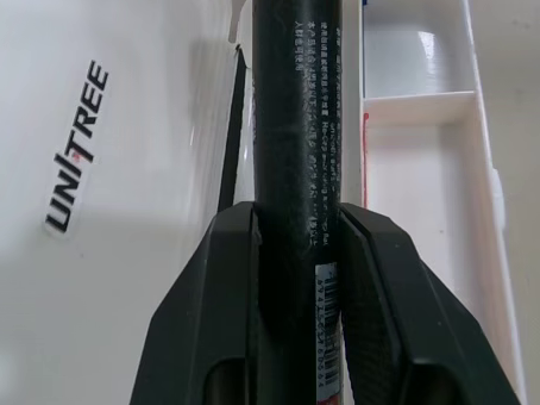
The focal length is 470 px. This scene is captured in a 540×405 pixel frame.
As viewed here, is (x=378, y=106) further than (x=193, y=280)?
Yes

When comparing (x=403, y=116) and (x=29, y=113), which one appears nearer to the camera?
(x=29, y=113)

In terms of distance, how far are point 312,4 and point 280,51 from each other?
0.035ft

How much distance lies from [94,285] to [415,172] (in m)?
0.11

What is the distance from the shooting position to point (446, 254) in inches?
5.79

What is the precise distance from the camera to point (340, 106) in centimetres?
9.4

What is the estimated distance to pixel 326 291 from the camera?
0.09 meters

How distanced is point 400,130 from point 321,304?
9.7 cm

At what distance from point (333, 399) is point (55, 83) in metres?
0.11

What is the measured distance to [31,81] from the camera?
0.400ft

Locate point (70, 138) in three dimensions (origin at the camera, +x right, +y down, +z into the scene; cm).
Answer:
(-5.5, -1.8, 12.7)

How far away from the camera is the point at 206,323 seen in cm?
6.4

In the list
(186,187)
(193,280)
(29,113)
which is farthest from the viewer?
(186,187)

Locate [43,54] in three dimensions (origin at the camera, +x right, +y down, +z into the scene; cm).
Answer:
(-6.3, -4.1, 12.6)

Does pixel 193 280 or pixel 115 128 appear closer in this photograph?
pixel 193 280

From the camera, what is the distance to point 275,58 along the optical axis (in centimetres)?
8.8

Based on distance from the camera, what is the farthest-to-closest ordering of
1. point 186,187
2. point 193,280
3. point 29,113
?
point 186,187
point 29,113
point 193,280

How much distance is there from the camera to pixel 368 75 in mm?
179

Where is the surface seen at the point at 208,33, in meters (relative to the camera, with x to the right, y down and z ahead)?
(-0.024, -0.067, 0.182)

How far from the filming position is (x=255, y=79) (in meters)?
0.09

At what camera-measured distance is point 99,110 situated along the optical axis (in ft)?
0.45

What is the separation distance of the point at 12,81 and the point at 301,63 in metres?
0.08

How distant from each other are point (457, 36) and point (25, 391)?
0.582 ft
